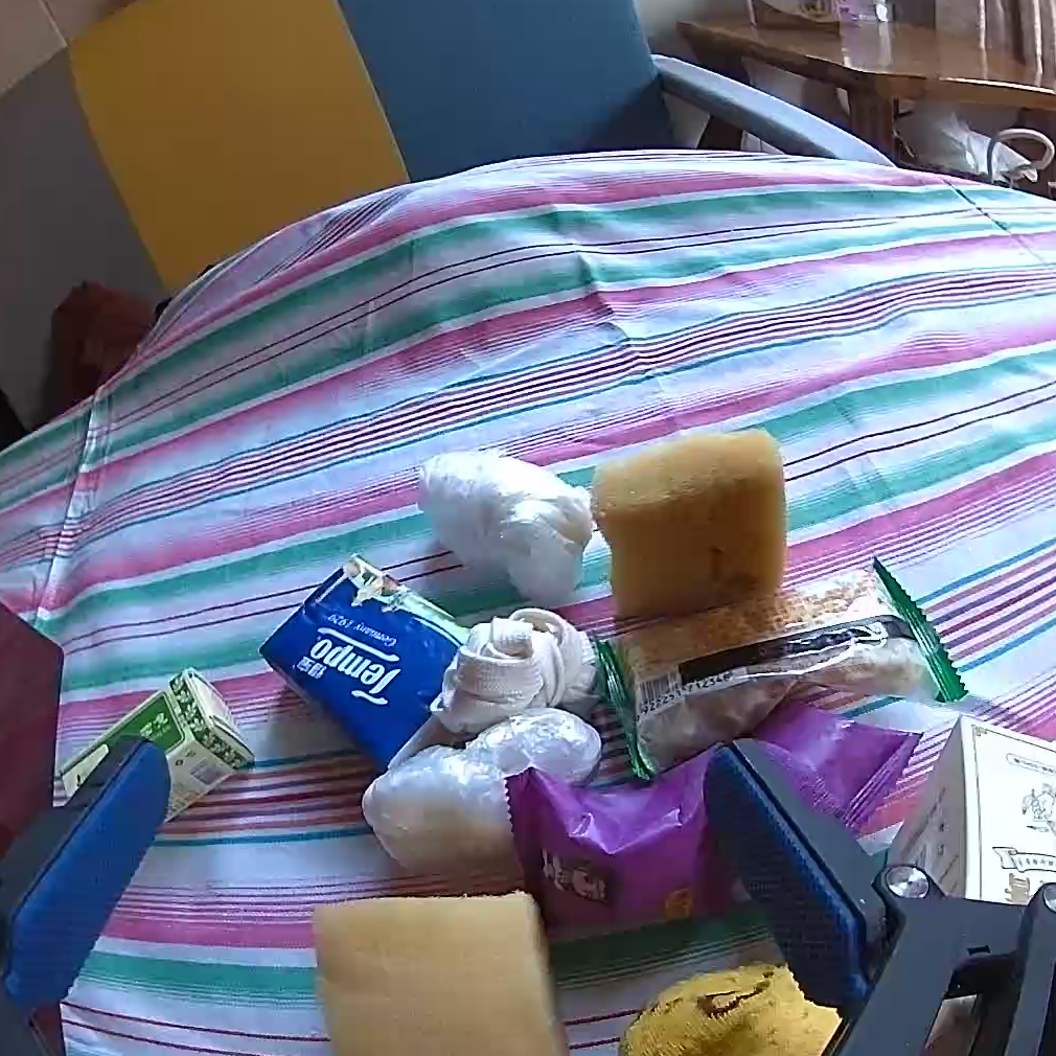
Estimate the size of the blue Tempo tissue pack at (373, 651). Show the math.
Actual size: about 5.0 cm
Edges: (321, 708), (423, 598)
Apparent size = sqrt((423 - 321)^2 + (708 - 598)^2) = 150 px
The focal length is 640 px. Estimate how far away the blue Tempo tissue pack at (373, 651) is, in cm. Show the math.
Distance = focal length * actual size / apparent size = 640 * 5.0 / 150 = 21.3 cm
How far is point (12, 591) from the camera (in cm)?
34.5
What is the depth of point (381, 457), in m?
0.307
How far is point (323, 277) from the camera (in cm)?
35.7
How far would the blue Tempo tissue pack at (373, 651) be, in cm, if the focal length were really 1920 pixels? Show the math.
Distance = focal length * actual size / apparent size = 1920 * 5.0 / 150 = 64.0 cm
